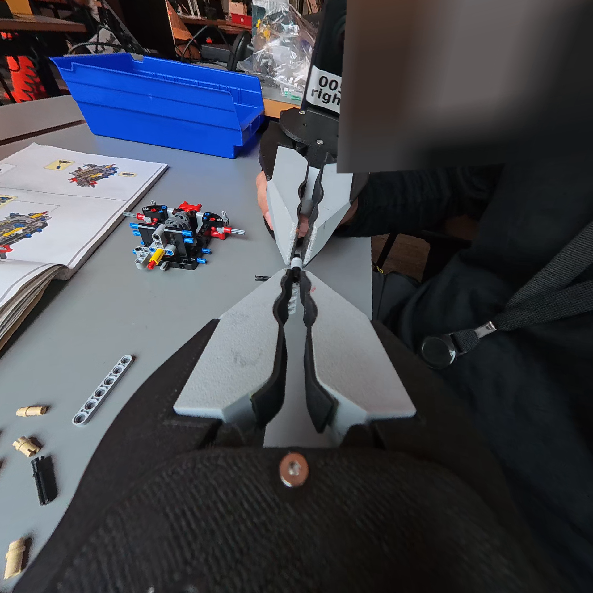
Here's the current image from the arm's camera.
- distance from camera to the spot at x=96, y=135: 459 millimetres
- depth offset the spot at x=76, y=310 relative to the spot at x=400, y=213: -125 millimetres
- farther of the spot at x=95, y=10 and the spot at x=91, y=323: the spot at x=95, y=10
